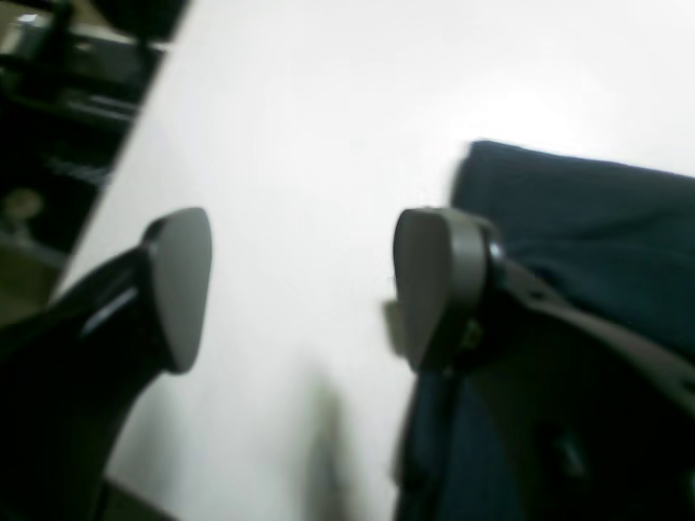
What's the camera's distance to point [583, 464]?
Approximately 6.3 centimeters.
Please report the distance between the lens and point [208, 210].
Approximately 21.6 centimeters.
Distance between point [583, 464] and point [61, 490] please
Approximately 8.4 centimeters.
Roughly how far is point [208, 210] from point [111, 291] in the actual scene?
Approximately 15.3 centimeters.
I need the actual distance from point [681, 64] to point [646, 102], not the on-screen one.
Approximately 2.6 centimeters.
